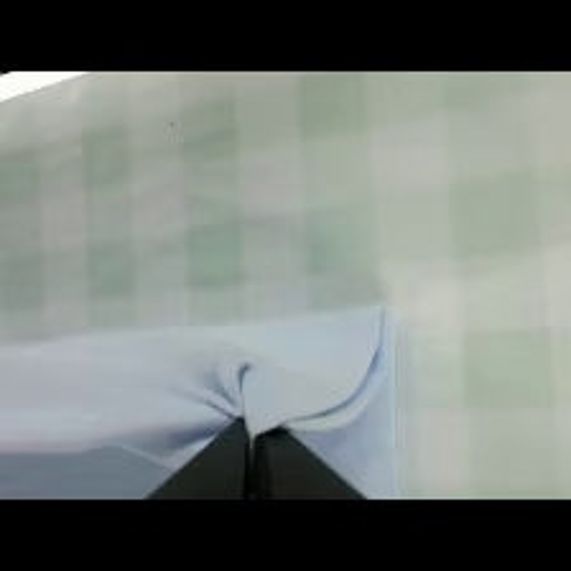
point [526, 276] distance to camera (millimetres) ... 279
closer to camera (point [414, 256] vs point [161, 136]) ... point [414, 256]
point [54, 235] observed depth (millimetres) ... 404
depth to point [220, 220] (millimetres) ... 350
